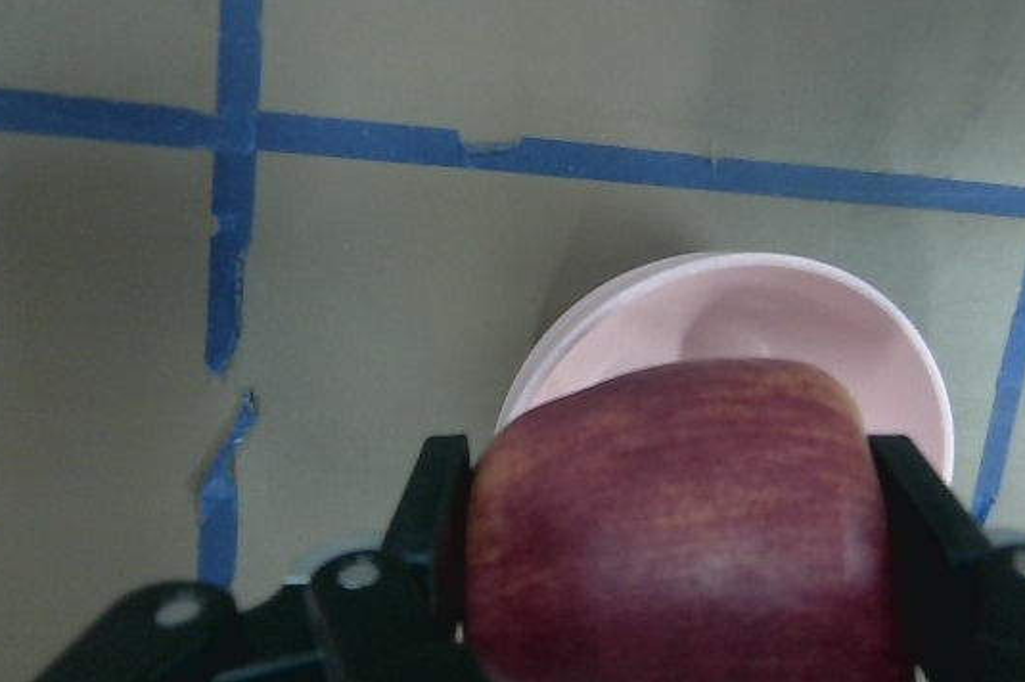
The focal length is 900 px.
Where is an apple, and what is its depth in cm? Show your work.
Location: (683, 566)
Opposite edges: (466, 545), (888, 545)
Size in the image = 888 - 466 = 422 px
Actual size ≈ 6.3 cm
Distance = focal length × actual size / size in the image = 900 × 6.3 / 422 = 13.4 cm
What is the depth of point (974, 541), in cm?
11.5
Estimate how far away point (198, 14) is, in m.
0.21
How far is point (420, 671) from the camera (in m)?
0.08
